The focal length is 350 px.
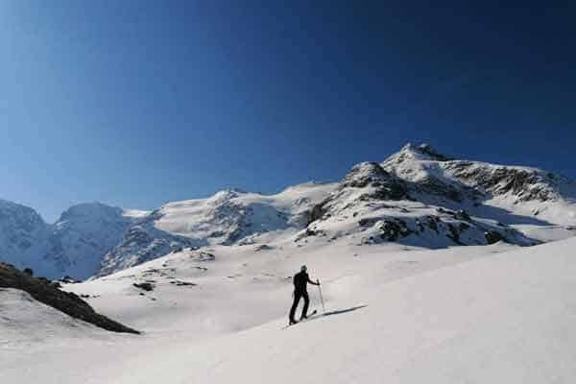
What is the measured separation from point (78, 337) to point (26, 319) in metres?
2.13

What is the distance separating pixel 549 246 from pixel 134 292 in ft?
146

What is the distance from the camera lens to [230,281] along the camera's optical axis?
61250 mm

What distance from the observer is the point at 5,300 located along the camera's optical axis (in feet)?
49.9

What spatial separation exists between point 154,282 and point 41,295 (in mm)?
38885

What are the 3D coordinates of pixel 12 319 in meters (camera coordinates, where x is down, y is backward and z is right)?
(5.00, -13.73, -10.86)

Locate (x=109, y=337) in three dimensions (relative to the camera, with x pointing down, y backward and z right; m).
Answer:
(6.71, -16.09, -8.21)

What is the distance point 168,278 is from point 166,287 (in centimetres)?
1589

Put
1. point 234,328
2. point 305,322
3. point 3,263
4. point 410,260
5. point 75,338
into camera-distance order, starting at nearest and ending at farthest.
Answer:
point 305,322 < point 75,338 < point 3,263 < point 234,328 < point 410,260

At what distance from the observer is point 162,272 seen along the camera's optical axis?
79375mm

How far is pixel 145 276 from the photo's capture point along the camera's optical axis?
227 ft

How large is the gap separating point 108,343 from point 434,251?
6247 cm

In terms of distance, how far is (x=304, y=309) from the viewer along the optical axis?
13250mm

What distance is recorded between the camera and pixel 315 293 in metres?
45.5

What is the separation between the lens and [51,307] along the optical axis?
54.4 ft

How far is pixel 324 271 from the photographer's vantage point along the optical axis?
7444 cm

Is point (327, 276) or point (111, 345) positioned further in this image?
point (327, 276)

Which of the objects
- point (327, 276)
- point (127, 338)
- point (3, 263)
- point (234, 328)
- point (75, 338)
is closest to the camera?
point (75, 338)

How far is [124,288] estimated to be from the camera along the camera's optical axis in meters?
47.3

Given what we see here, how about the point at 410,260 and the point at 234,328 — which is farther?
the point at 410,260

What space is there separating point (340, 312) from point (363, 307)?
1.02 metres

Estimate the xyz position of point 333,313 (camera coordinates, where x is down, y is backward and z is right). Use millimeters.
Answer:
(4193, -12047, 1574)

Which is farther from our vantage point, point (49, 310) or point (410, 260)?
point (410, 260)
